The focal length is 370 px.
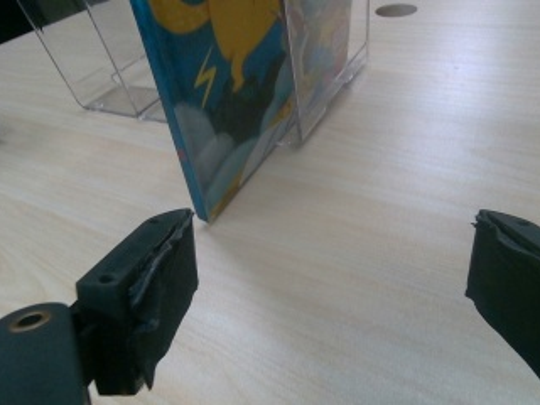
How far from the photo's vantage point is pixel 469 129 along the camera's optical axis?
0.245 meters

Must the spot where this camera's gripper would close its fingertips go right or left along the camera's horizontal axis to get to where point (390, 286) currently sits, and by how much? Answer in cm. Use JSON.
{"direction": "right", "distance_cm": 4.0}

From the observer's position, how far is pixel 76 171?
290 millimetres

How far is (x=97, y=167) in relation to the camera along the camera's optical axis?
0.288 metres

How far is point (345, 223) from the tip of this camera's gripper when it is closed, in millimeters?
95

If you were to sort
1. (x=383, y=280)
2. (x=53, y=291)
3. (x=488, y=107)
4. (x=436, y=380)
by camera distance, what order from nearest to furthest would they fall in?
(x=436, y=380), (x=383, y=280), (x=53, y=291), (x=488, y=107)

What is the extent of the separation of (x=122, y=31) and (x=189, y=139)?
19.0cm

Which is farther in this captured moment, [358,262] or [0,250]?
[0,250]

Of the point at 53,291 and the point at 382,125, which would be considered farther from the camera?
the point at 382,125

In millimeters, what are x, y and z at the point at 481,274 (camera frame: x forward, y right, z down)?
(86, 52, 18)

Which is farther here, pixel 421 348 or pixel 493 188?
pixel 493 188

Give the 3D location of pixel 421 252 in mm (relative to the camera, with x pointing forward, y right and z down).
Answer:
(181, 77, 25)

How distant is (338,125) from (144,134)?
0.161 metres

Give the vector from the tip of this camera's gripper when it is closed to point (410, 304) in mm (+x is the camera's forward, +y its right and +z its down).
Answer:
(51, 47, 40)

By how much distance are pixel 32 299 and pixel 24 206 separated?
3.62 inches

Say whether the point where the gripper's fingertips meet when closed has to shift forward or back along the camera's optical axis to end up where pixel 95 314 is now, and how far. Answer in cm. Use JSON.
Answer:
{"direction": "back", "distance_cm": 4.5}

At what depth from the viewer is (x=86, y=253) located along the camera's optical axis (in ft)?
0.731

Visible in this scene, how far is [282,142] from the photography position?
0.263 meters

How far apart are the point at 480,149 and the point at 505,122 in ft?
0.125

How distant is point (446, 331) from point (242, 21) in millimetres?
172

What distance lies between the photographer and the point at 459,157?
22.6 centimetres

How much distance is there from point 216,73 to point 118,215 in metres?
0.121

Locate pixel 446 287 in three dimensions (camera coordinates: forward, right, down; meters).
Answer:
(0.165, 0.082, 0.040)

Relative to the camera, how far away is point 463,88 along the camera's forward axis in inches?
11.15

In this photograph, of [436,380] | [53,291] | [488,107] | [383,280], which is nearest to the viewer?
[436,380]

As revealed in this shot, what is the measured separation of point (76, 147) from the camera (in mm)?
315

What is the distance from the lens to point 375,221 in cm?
20.0
